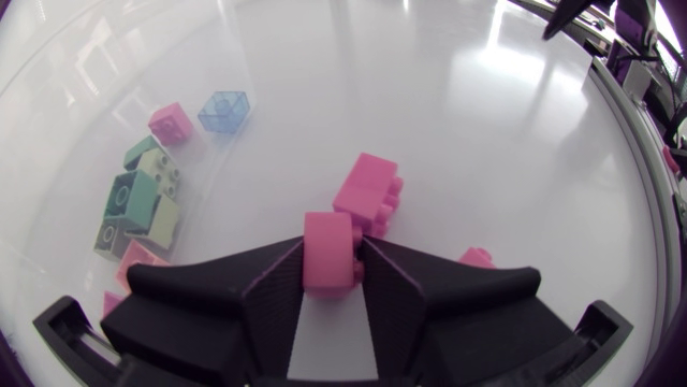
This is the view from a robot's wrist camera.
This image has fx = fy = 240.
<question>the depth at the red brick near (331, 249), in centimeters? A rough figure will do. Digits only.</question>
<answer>9</answer>
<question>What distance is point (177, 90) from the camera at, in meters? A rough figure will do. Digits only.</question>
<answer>0.27</answer>
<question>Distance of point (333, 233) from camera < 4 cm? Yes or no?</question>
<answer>No.</answer>
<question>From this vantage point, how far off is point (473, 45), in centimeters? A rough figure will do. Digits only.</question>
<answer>24</answer>
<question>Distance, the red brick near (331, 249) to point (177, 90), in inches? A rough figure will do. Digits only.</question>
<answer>12</answer>
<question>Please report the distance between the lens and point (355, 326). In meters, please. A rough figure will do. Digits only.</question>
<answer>0.10</answer>
